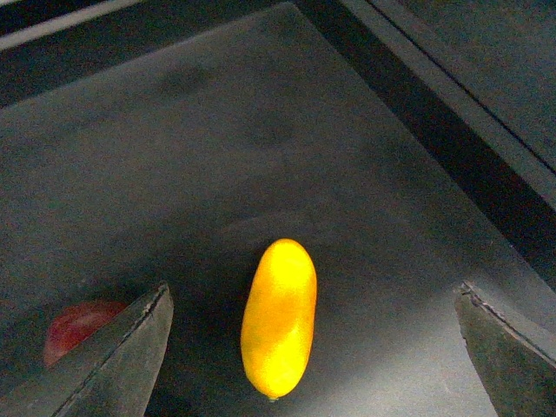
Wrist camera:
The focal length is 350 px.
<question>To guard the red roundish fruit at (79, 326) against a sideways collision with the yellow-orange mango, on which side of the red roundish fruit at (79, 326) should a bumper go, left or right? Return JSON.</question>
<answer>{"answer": "right"}</answer>
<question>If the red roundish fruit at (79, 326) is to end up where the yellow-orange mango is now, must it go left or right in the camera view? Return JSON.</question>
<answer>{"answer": "right"}</answer>
